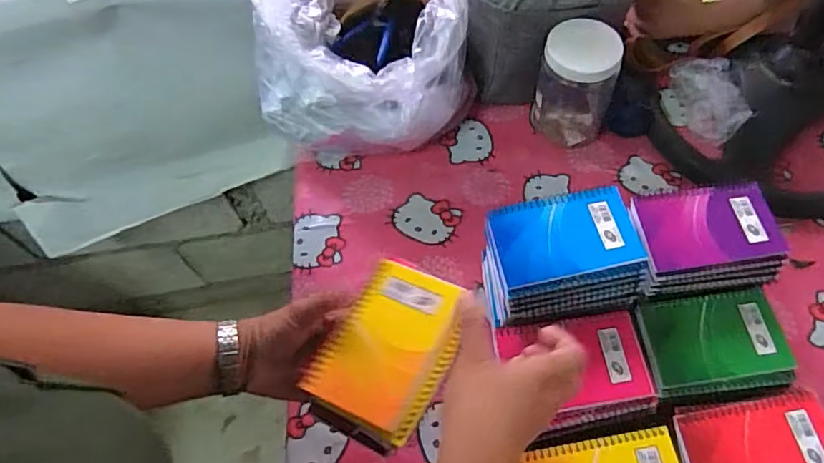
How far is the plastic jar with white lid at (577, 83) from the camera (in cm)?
77.9
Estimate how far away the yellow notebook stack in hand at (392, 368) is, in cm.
46.9
